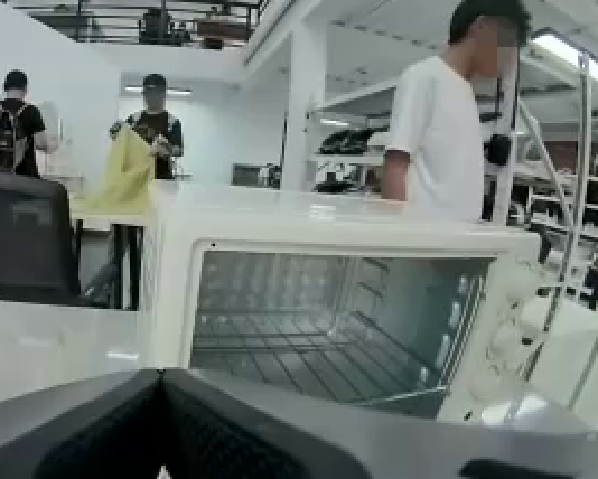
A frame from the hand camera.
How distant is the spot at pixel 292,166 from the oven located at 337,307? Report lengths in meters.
Approx. 2.63 meters

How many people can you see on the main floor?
Three people

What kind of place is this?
It looks like a bright indoor workspace or lab with white walls, tables, and shelving.

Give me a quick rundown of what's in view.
A white countertop oven with a glass front and a wire rack inside sits right in front of the gripper. Behind it, a person in a white T-shirt stands near some shelving, and two people in dark tops are further back on the left. One of those two is holding a yellow cloth over a table.

